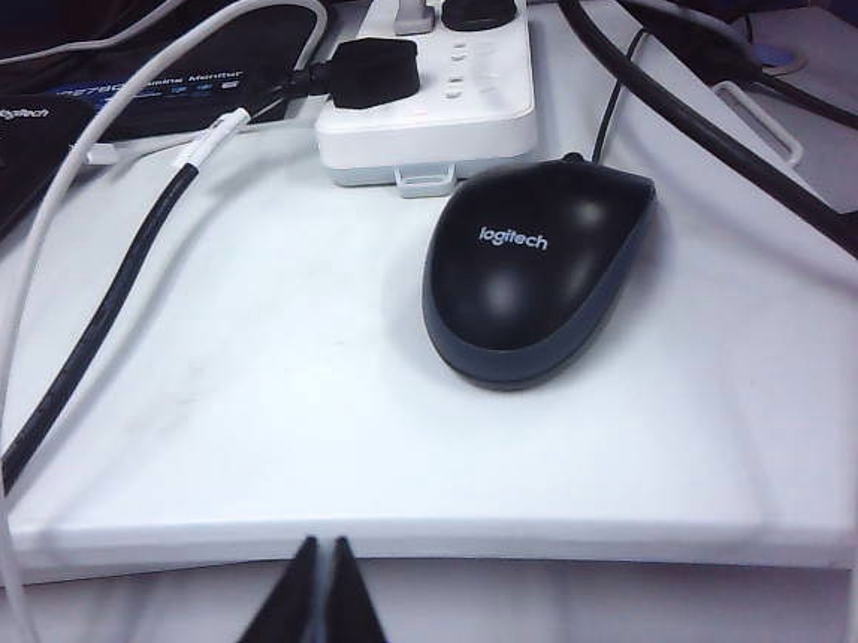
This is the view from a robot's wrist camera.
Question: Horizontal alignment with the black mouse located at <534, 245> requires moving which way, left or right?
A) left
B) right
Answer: B

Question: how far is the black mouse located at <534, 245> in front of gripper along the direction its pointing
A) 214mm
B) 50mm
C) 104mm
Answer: C

